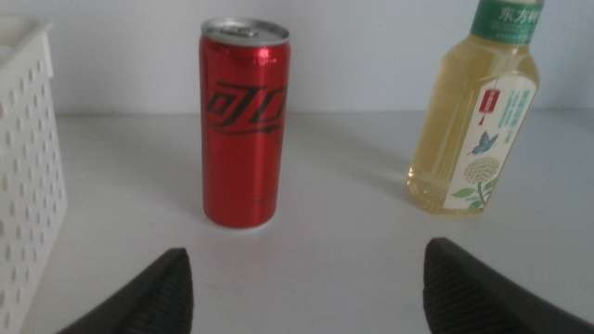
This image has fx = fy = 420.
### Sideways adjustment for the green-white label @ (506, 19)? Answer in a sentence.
Relative to the jaws, the side-to-side position of the green-white label @ (506, 19) is 13.6 cm to the right.

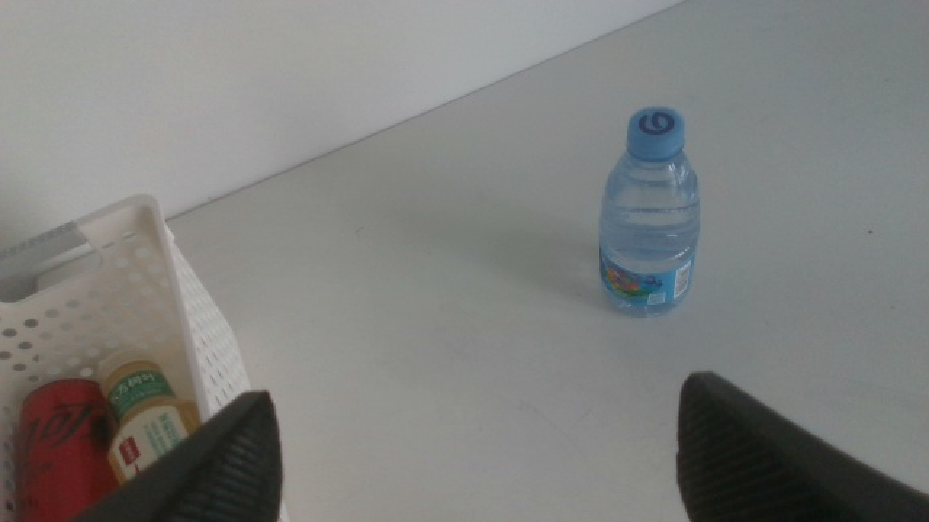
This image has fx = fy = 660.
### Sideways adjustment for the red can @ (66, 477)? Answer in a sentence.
Relative to the jaws, the side-to-side position of the red can @ (66, 477) is 24.5 cm to the left.

